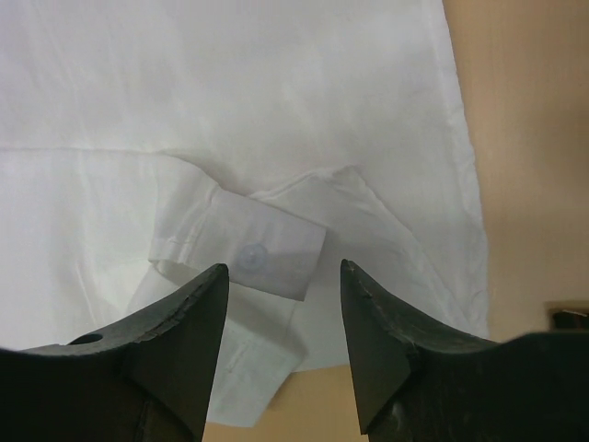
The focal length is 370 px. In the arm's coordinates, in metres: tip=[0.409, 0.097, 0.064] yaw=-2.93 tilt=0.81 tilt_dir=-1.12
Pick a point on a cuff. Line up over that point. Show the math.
Cuff: at (267, 250)
Where the gripper would land: (295, 261)
Gap right in the picture ≈ -0.013 m
Gap up in the picture ≈ 0.006 m
Picture right, in the arm's axes = (cos(yaw), sin(yaw)) = (cos(-2.93), sin(-2.93)) = (-0.978, -0.210)
Picture up, in the arm's axes = (-sin(yaw), cos(yaw)) = (0.210, -0.978)
Move = gap right * picture right + gap up * picture up = -0.013 * (-0.978, -0.210) + 0.006 * (0.210, -0.978) = (0.014, -0.003) m
New position = tip + move = (0.409, 0.097) + (0.014, -0.003) = (0.423, 0.094) m
Length of the move = sqrt(0.014^2 + (-0.003)^2) = 0.014 m
Already lined up (within 0.02 m)? 0.014 < 0.02, so yes
